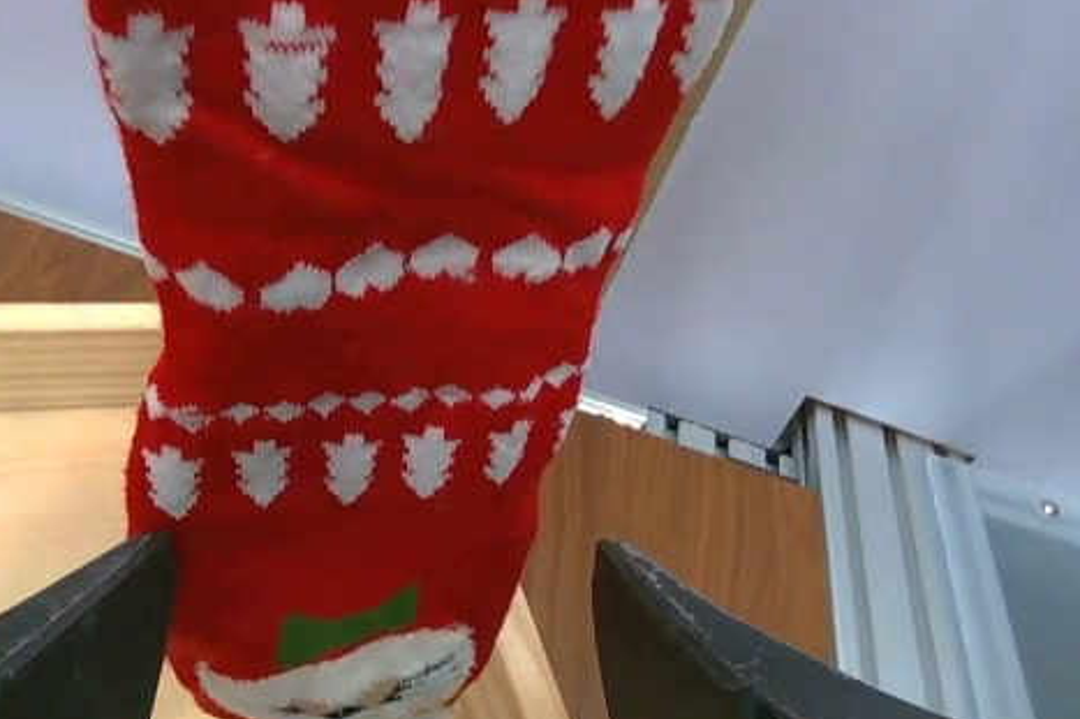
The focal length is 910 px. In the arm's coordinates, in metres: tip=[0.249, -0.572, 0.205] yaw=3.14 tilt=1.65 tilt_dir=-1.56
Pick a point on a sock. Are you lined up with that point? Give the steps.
Sock: at (398, 72)
Spot straight below the gripper: (381, 558)
Offset right in the image ≈ -0.010 m
Offset up in the image ≈ 0.009 m
Image right, in the arm's axes = (cos(yaw), sin(yaw)) = (cos(3.14), sin(3.14)) = (-1.000, 0.002)
Image up, in the arm's axes = (-sin(yaw), cos(yaw)) = (-0.002, -1.000)
Move = offset right × image right + offset up × image up = -0.010 × (-1.000, 0.002) + 0.009 × (-0.002, -1.000) = (0.010, -0.009) m
Target = tip + move = (0.249, -0.572) + (0.010, -0.009) = (0.259, -0.581) m
Length of the move = √(0.010² + (-0.009)²) = 0.013 m
Lined up (within 0.02 m)? 0.013 < 0.02, so yes
